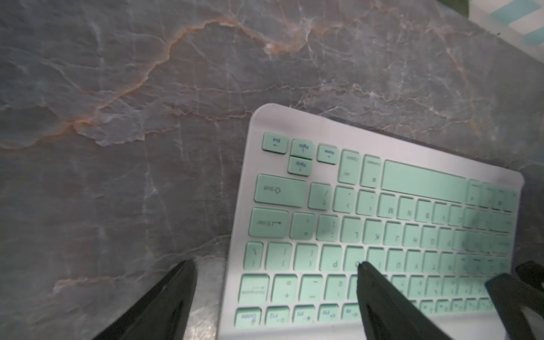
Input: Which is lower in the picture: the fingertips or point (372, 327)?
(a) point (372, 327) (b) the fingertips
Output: (a)
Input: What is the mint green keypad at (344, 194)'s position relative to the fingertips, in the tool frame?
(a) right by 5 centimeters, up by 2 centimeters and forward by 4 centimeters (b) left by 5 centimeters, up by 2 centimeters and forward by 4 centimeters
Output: (a)
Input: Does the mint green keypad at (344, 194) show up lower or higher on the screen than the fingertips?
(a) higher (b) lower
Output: (a)
